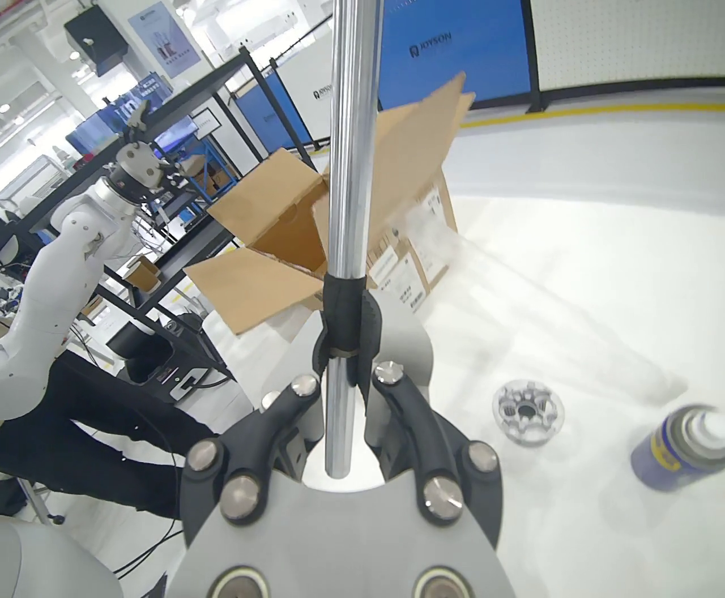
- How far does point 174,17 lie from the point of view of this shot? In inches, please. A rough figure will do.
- About 98in from the camera.
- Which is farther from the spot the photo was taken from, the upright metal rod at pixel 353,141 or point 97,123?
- Probably point 97,123.
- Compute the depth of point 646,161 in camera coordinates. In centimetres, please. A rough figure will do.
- I'd estimate 118cm.
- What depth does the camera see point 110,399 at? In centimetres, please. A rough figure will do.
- Estimated at 80cm.
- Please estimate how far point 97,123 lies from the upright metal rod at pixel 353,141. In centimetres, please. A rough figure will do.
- About 431cm apart.
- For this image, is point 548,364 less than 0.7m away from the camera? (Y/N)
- Y
